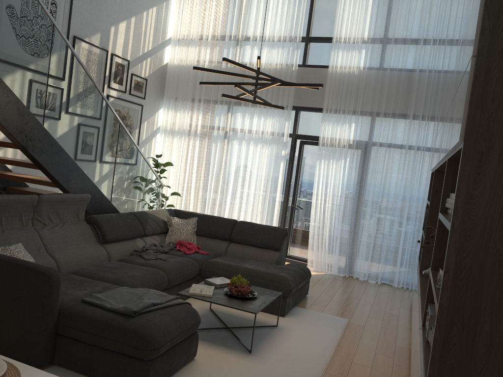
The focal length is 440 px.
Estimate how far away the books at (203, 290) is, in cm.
373.1
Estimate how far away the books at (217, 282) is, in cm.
403.1
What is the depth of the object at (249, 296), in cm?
377.6
